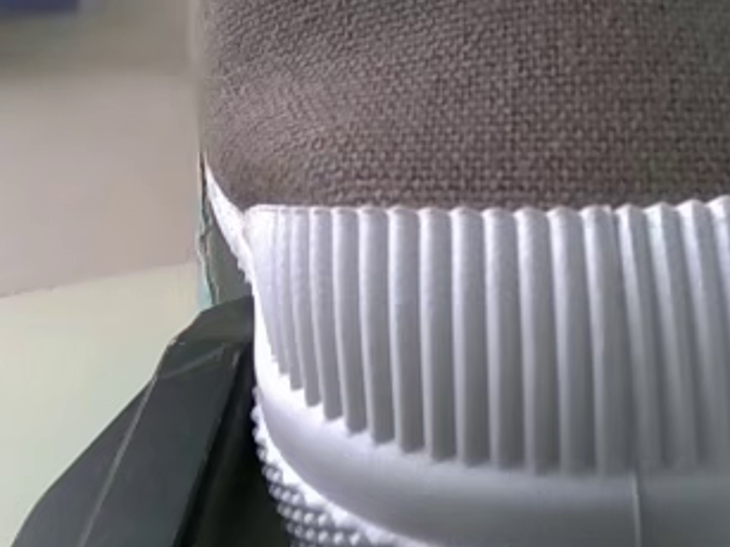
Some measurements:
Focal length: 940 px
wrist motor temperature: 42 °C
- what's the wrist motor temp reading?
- The wrist motor temperature is 42 °C.
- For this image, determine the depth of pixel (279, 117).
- 67 millimetres
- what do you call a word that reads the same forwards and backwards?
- It's called a palindrome.
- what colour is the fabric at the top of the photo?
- The fabric is greyish brown.
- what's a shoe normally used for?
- Protecting the foot while walking.
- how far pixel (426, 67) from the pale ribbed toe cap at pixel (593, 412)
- 25 millimetres
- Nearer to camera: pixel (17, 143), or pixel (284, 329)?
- pixel (284, 329)
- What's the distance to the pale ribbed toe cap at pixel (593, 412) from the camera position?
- 56 millimetres
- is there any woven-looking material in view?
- Yes, there is.
